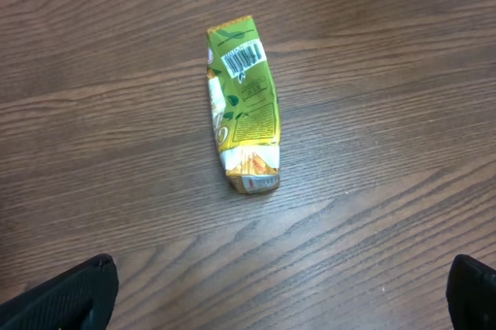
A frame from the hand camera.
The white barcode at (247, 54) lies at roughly 9.4 in from the camera.
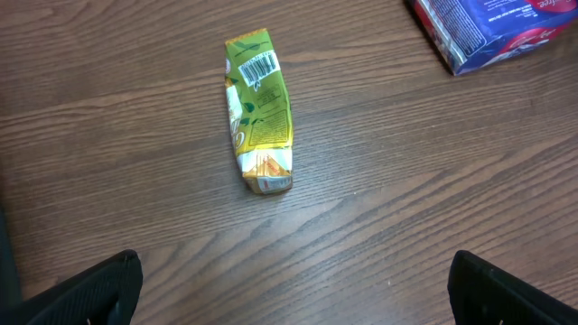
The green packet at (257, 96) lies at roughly 9.4 in from the camera.
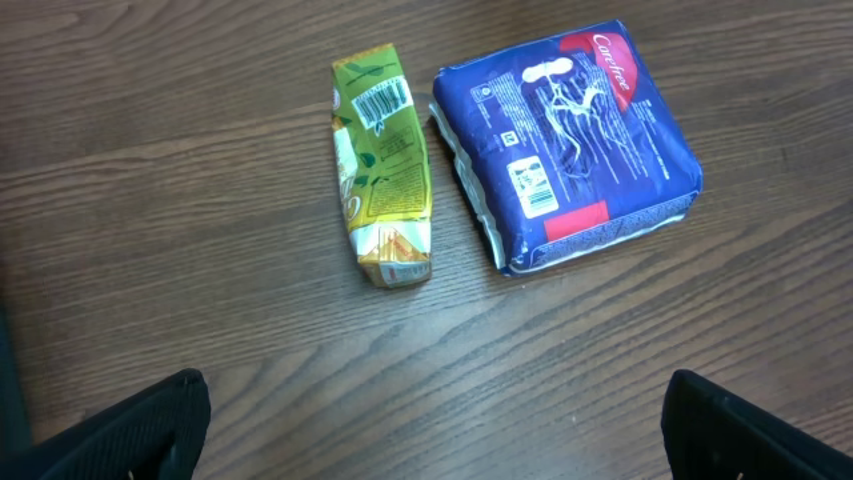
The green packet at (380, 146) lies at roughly 9.4 in from the camera.
